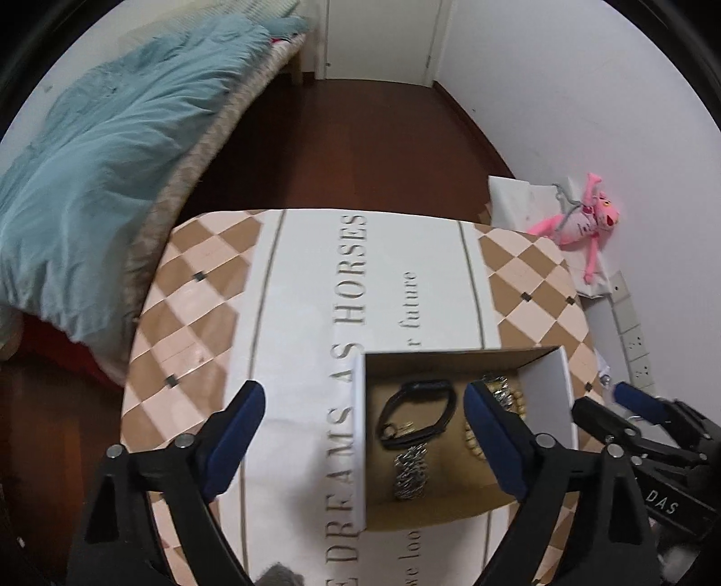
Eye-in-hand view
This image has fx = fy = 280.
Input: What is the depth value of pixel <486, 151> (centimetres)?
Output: 122.2
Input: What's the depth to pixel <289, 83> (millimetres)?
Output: 1560
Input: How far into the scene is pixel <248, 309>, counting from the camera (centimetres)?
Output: 26.2
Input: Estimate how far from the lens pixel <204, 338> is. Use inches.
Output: 9.6
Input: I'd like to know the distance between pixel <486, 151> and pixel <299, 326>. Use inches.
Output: 58.4
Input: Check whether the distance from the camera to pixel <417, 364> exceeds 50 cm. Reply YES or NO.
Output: NO
